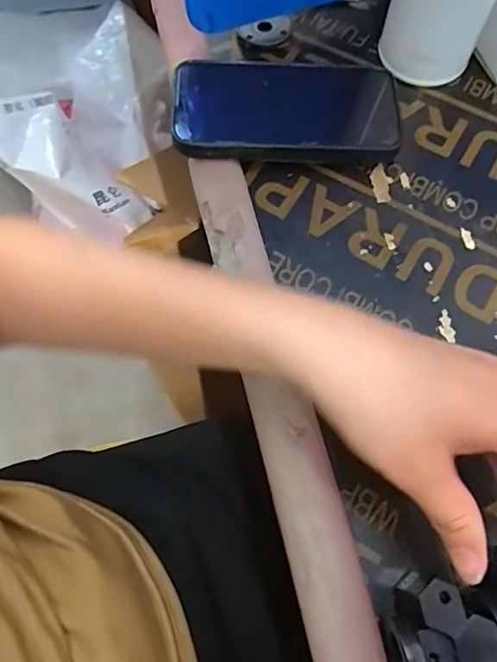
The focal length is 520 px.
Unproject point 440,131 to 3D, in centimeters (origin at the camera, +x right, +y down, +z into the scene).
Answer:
(13.2, -13.7, 35.6)

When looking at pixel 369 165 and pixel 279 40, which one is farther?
pixel 279 40

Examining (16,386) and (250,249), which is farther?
(16,386)

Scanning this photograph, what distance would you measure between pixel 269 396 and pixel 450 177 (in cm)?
19.5

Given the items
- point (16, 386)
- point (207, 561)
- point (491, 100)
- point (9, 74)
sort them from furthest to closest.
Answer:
point (16, 386)
point (9, 74)
point (207, 561)
point (491, 100)

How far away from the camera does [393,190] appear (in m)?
0.340

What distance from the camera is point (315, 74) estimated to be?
35.7 cm

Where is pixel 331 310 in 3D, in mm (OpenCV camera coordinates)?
(36, -9, 224)

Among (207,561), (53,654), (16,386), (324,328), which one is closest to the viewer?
(324,328)

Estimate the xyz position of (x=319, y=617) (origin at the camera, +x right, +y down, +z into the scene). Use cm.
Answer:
(3.4, 13.7, 24.7)

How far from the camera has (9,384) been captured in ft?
3.311

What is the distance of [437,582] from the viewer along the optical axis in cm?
22.1

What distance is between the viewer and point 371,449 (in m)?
0.210

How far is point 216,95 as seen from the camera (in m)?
0.339

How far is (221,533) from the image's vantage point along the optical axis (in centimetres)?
43.8

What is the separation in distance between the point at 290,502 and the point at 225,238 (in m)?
0.159

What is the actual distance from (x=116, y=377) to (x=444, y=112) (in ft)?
2.778

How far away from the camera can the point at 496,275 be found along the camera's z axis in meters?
0.317

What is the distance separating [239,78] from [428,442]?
0.879 ft

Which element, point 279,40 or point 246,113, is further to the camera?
point 279,40

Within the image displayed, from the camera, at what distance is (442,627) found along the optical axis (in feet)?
0.705

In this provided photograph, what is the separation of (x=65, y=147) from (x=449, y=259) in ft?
1.998

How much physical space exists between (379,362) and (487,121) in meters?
0.247
